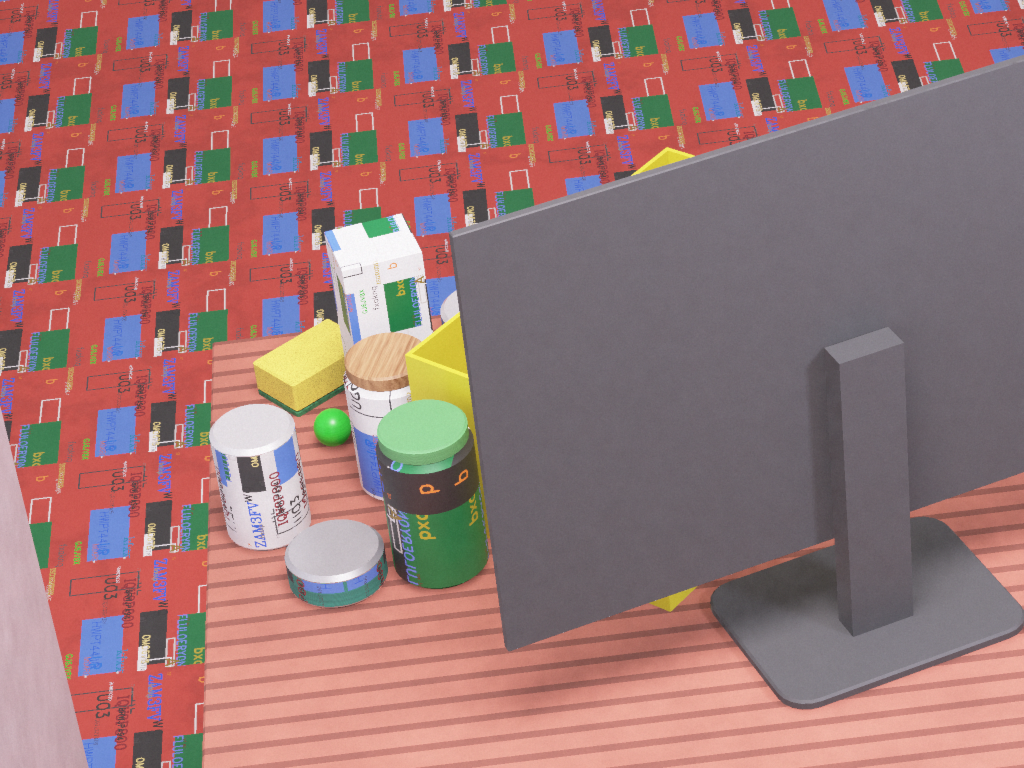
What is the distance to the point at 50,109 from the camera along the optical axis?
4989 mm

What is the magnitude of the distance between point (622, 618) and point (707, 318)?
1.174 ft

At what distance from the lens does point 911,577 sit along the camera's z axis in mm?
2475

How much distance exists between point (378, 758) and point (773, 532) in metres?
0.360

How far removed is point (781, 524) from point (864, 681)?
14.2 centimetres

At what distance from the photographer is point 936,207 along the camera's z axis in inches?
91.44

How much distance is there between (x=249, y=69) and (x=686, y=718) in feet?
9.066

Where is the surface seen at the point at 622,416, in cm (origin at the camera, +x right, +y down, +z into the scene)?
(8.3, 2.4, 230.8)

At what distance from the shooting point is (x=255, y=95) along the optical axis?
4.958 m

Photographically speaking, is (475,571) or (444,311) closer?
(475,571)

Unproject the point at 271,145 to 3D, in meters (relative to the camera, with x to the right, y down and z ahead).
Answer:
(-0.377, -0.374, 4.823)

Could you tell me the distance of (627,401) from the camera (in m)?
2.303

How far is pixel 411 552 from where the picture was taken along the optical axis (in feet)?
8.469

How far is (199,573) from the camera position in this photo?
12.977ft

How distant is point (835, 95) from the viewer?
4770mm

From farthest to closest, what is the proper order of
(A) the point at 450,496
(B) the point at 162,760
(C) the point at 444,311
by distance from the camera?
(B) the point at 162,760 → (C) the point at 444,311 → (A) the point at 450,496

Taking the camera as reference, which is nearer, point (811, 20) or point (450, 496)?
point (450, 496)

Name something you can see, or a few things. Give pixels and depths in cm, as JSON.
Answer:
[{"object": "jar", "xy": [432, 494], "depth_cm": 254.0}, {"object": "can", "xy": [260, 476], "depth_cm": 262.1}]
